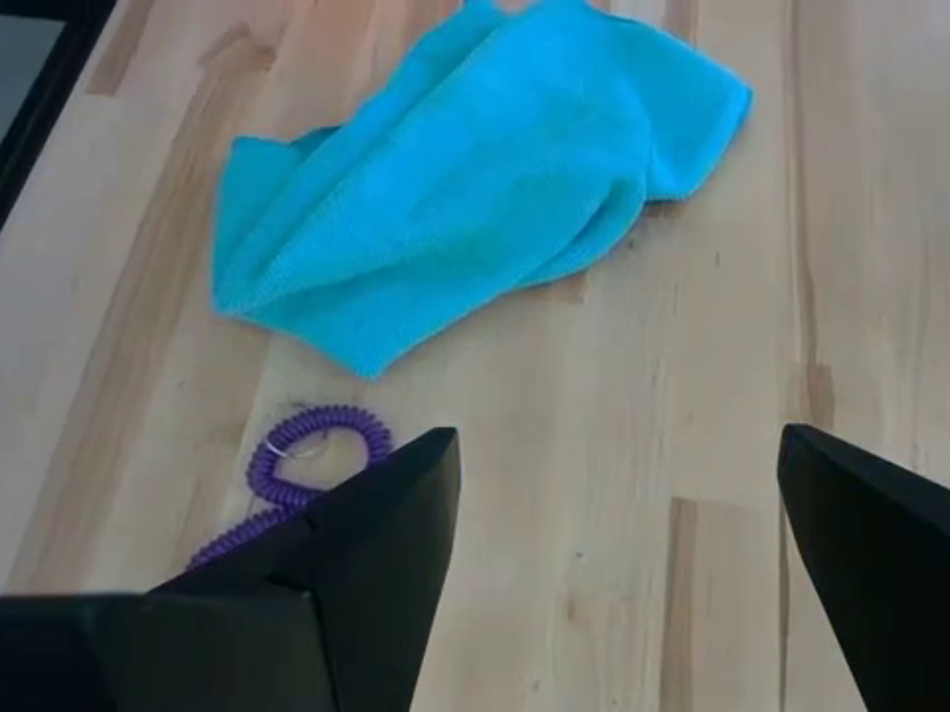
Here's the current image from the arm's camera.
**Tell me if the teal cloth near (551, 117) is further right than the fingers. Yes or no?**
No

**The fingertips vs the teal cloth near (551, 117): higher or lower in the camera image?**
Lower

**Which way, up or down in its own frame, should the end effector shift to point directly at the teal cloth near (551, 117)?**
Up

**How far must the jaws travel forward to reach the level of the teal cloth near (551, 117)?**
About 194mm

